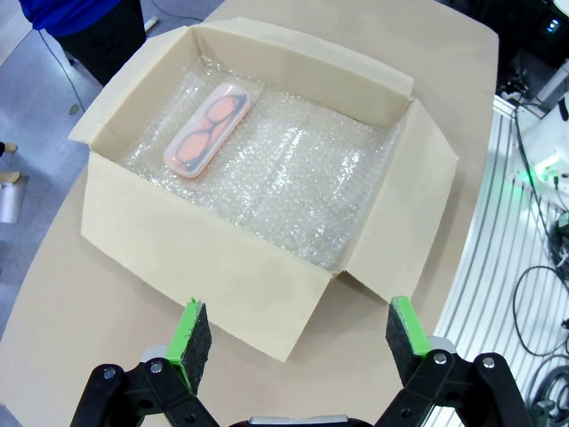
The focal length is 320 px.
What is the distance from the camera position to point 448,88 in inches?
20.12

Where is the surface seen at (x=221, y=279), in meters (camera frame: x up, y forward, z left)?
(-0.068, 0.349, 0.069)

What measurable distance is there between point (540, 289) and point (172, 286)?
2.378 feet

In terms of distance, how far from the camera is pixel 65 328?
0.386 metres

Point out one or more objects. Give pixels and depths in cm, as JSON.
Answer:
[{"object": "pink case", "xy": [206, 130], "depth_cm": 45.0}]

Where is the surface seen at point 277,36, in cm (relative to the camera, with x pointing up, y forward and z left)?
(27.8, 43.9, 1.0)

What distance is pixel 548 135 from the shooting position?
545mm

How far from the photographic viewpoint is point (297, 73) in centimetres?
44.6

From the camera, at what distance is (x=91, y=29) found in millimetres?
610

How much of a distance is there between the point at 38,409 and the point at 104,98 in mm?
506

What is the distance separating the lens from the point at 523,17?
111.2 centimetres

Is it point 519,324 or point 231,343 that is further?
point 519,324

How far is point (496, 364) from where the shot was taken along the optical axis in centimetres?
8.5

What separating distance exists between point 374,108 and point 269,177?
182mm

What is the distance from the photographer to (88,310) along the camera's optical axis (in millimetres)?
397

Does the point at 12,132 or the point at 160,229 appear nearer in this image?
the point at 160,229

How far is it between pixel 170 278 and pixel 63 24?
0.692 metres

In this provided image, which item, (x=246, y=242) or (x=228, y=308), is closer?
(x=246, y=242)
